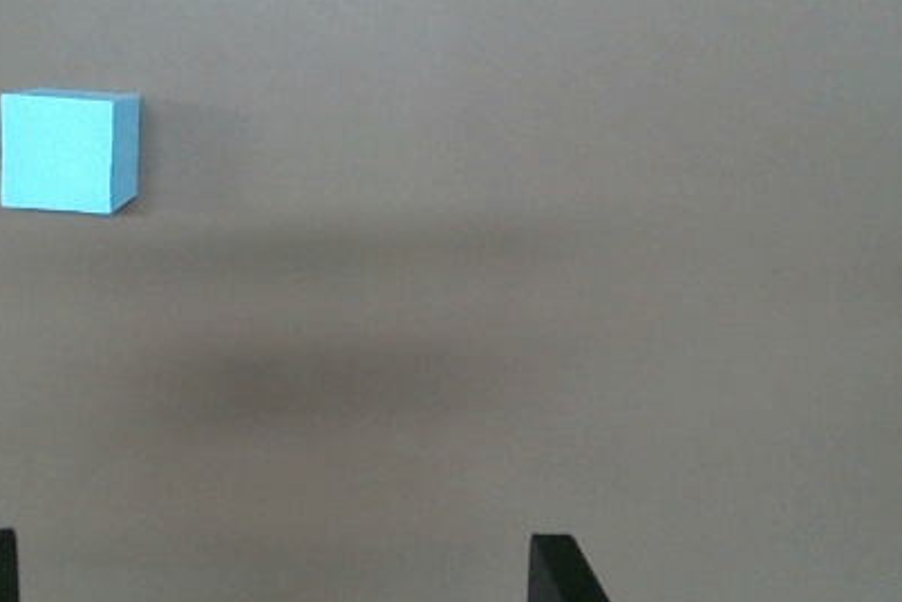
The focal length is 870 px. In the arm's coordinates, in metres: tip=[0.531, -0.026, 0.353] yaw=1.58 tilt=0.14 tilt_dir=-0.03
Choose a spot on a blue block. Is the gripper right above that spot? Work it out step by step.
Blue block: at (68, 139)
Where the gripper would land: (317, 192)
Gap right in the picture ≈ -0.129 m
Gap up in the picture ≈ 0.040 m
Picture right, in the arm's axes = (cos(yaw), sin(yaw)) = (cos(1.58), sin(1.58)) = (-0.009, 1.000)
Picture up, in the arm's axes = (-sin(yaw), cos(yaw)) = (-1.000, -0.009)
Move = gap right * picture right + gap up * picture up = -0.129 * (-0.009, 1.000) + 0.040 * (-1.000, -0.009) = (-0.039, -0.129) m
New position = tip + move = (0.531, -0.026) + (-0.039, -0.129) = (0.492, -0.155) m
Length of the move = sqrt((-0.039)^2 + (-0.129)^2) = 0.135 m
Lined up (within 0.02 m)? 0.135 >= 0.02, so no
